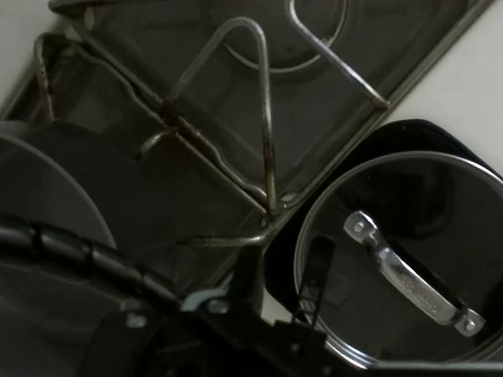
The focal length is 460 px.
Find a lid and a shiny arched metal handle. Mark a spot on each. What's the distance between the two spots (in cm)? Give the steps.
Lid: at (449, 215), depth ~ 31.3 cm
Shiny arched metal handle: at (449, 314), depth ~ 28.5 cm
Gap in the image plane ~ 6.3 cm
Depth gap = 31.3 - 28.5 = 2.8 cm
Straight-line distance = sqrt(gap in the image plane**2 + depth gap**2) = sqrt(6.3**2 + 2.8**2) = 6.9 cm
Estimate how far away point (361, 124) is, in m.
0.324
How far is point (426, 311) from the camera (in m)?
0.284
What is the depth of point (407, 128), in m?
0.307
